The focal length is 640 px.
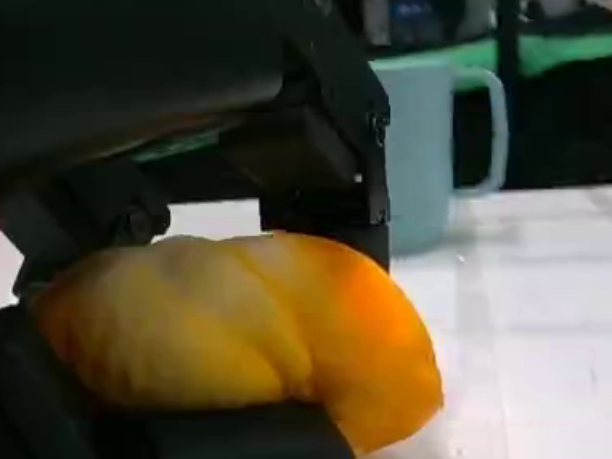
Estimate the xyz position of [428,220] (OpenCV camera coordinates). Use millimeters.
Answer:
(65, -5, 343)

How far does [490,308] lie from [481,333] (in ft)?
0.080

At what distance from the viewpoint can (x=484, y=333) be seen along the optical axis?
227 mm

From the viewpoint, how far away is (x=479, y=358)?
0.209m

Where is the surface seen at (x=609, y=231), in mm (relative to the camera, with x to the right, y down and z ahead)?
(159, 1, 333)

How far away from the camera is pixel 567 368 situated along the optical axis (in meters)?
0.194

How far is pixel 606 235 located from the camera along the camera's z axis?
330mm

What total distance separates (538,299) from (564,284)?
0.82 inches

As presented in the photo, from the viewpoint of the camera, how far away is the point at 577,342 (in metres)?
0.211

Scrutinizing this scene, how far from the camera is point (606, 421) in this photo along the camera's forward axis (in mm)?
164

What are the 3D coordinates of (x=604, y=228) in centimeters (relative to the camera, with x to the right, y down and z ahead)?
(15.9, 0.0, 34.0)

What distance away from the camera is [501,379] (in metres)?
0.192

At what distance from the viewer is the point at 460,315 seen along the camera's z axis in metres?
0.247

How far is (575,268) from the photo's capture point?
0.285 m
